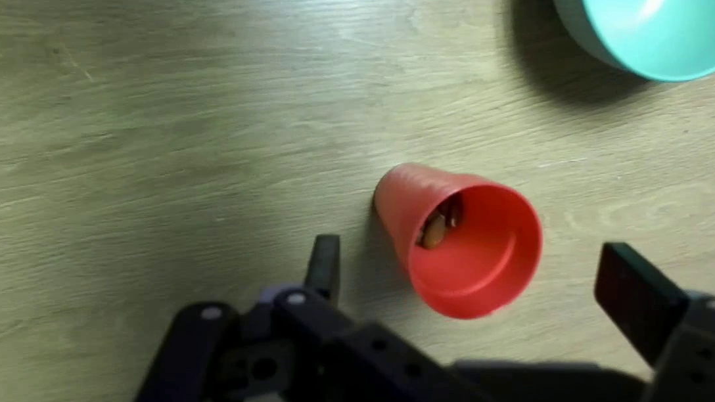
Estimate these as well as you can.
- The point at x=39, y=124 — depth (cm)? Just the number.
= 27.9
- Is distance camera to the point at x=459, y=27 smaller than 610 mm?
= Yes
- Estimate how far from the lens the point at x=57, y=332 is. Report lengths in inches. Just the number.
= 12.1
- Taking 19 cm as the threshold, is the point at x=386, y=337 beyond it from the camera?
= No
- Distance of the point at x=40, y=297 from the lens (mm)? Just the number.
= 301
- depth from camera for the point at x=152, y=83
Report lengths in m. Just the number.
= 0.287
